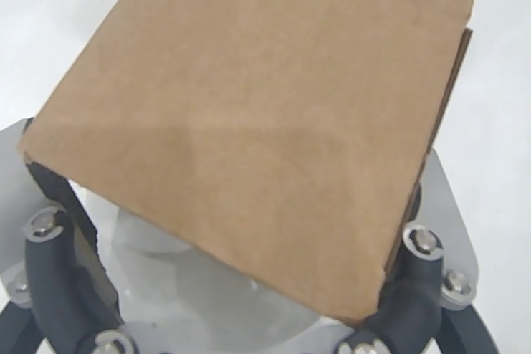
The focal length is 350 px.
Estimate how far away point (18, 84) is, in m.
0.159
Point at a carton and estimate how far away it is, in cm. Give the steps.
Location: (260, 104)
Edges: (97, 28), (425, 157)
Span in pixels = sqrt((425 - 97)^2 + (157 - 28)^2) = 352 px
Real span: about 8.2 cm
Depth = focal length * real span / span in pixels = 350 * 8.2 / 352 = 8.2 cm
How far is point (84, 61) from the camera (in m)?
0.079
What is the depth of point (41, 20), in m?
0.169
